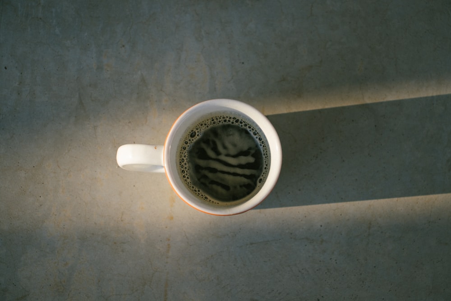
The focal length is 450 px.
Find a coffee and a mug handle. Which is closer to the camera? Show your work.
Coffee: at (224, 159), depth ≈ 36.3 cm
Mug handle: at (141, 158), depth ≈ 31.9 cm
Compare the depths: 31.9 < 36.3
Closer to the camera: mug handle
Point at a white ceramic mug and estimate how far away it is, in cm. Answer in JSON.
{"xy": [172, 145], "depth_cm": 32.8}
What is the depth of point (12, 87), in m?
0.414
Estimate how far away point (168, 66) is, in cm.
40.4
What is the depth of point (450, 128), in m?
0.396
